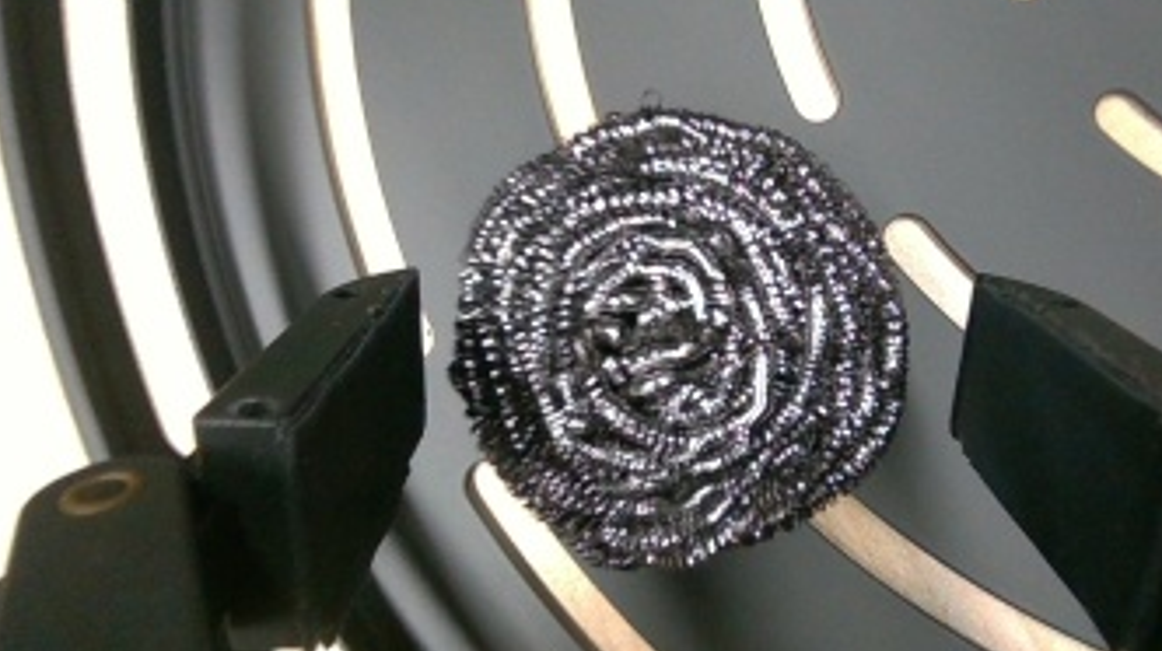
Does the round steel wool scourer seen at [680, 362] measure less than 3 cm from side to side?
no
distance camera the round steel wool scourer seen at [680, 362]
roughly 9.1 cm
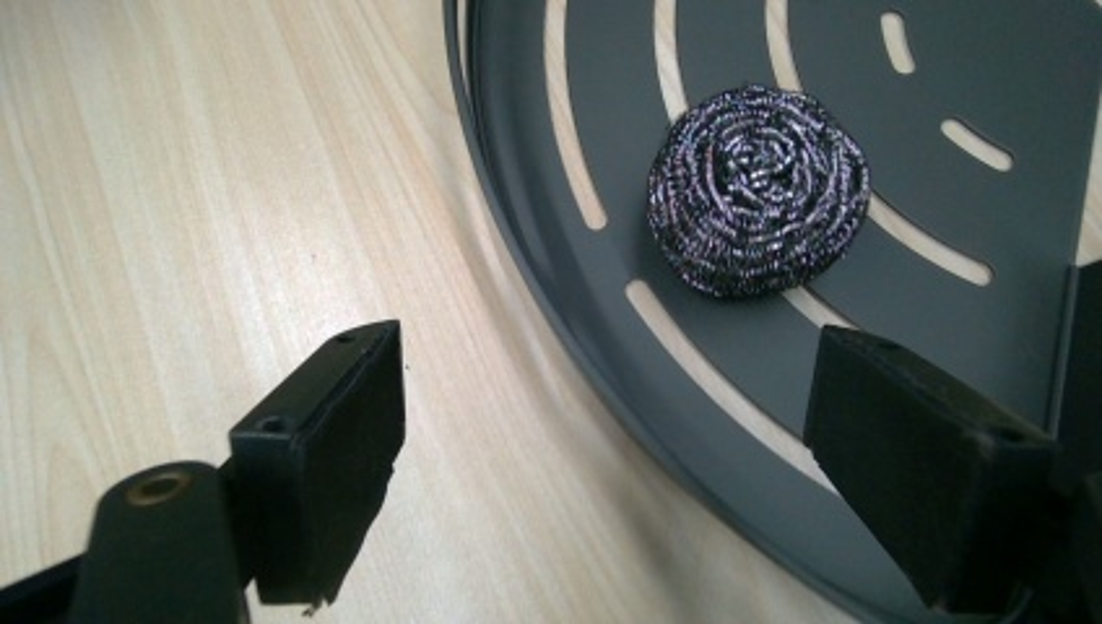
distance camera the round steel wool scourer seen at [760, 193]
roughly 14.9 cm
